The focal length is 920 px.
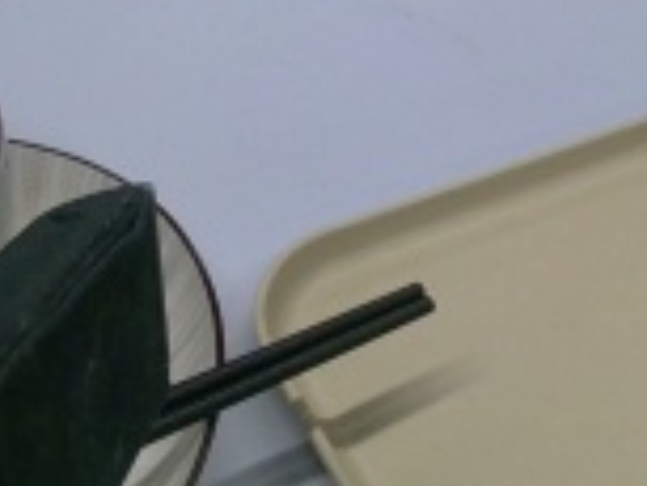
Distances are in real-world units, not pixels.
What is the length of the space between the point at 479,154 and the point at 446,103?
32mm

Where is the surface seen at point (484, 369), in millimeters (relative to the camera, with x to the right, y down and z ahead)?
(44, 34, 251)

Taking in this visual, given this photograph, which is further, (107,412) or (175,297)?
(175,297)

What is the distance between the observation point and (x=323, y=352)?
0.215 meters

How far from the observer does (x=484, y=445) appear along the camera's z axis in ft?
0.768

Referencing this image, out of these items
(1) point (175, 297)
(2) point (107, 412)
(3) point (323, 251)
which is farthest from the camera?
(3) point (323, 251)

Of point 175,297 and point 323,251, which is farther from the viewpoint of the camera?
point 323,251

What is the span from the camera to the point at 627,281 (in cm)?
27.5

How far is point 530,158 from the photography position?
0.299 metres

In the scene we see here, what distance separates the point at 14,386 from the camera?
70 mm

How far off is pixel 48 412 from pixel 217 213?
226 mm

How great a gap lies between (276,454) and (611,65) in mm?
220

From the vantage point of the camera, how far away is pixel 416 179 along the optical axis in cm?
31.1

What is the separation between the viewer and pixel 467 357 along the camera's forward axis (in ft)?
0.833

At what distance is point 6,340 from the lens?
7.1 cm

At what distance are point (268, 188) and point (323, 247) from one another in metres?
0.044

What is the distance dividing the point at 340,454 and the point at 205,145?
0.441 ft

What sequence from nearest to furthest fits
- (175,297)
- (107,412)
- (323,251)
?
(107,412) → (175,297) → (323,251)

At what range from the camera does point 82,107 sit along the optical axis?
0.340 m

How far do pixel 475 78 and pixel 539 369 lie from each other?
0.475 feet

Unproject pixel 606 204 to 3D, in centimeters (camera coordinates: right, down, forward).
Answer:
(9.5, -1.3, 29.9)

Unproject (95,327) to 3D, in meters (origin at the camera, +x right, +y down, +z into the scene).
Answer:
(-0.019, 0.007, 0.082)
